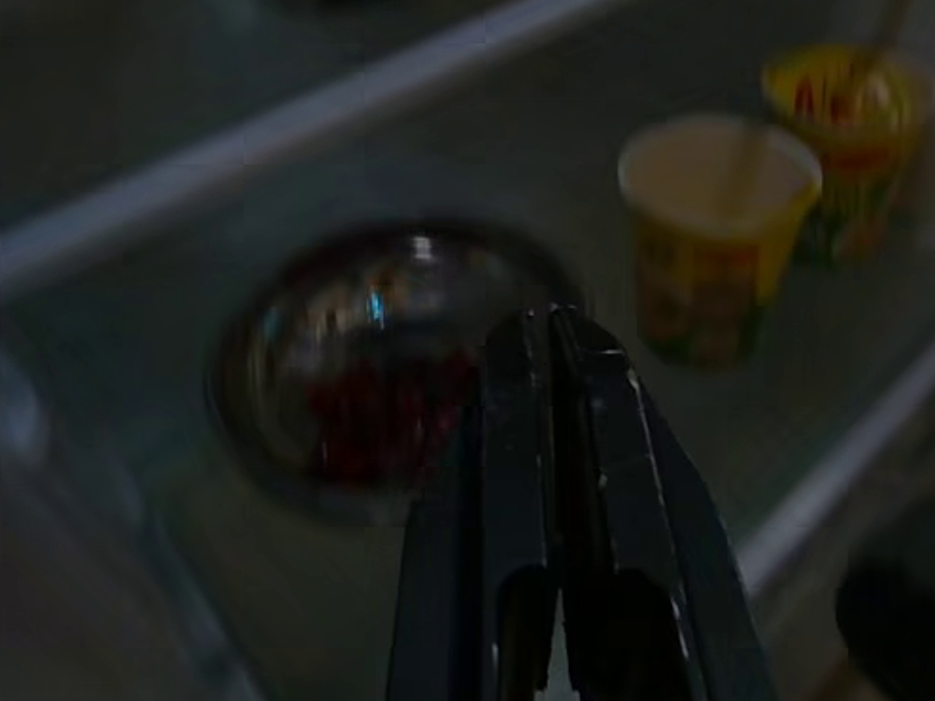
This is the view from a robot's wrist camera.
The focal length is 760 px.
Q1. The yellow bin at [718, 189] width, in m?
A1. 0.086

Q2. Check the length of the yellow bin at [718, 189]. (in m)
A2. 0.134

